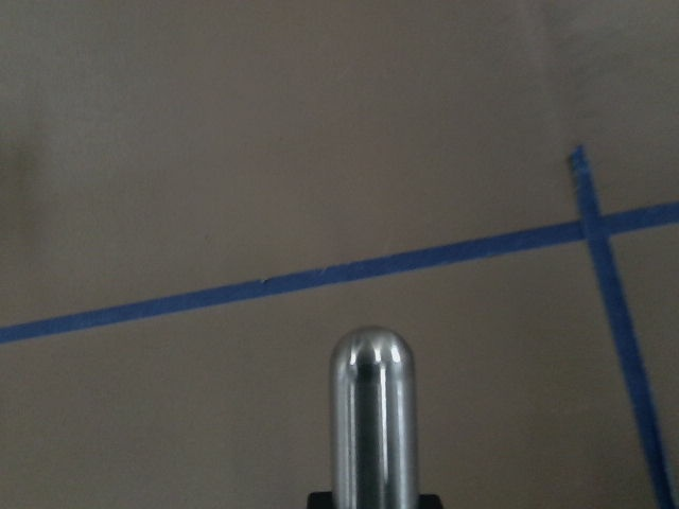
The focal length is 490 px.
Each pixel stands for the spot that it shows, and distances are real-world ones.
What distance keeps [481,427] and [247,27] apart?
0.818 ft

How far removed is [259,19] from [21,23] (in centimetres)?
16.7

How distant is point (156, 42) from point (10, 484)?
0.274 meters

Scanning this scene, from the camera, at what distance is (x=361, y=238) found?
0.838ft

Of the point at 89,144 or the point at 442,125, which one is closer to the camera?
the point at 442,125

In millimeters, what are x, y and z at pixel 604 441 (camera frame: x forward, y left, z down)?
(221, -119, 83)

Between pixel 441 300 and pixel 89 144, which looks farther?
pixel 89 144

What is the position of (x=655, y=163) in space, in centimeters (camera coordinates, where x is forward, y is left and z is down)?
(22.8, -14.6, -4.3)

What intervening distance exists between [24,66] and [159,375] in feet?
0.719

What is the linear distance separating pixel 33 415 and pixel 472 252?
26.6 centimetres

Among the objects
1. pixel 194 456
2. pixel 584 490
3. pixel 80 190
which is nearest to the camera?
pixel 584 490

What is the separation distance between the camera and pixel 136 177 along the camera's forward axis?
28.9 centimetres

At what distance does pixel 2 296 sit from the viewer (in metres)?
0.300

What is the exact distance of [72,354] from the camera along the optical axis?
11.24 inches

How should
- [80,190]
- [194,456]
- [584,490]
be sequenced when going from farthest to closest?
[80,190], [194,456], [584,490]

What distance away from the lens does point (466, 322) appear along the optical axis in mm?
240

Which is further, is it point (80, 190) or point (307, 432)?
point (80, 190)

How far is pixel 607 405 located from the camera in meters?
0.223

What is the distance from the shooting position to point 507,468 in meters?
0.229

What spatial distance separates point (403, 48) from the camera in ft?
0.858

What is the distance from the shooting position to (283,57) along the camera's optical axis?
0.276m

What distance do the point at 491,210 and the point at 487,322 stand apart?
5.5 cm

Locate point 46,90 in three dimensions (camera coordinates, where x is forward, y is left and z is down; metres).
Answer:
(0.310, 0.185, -0.105)
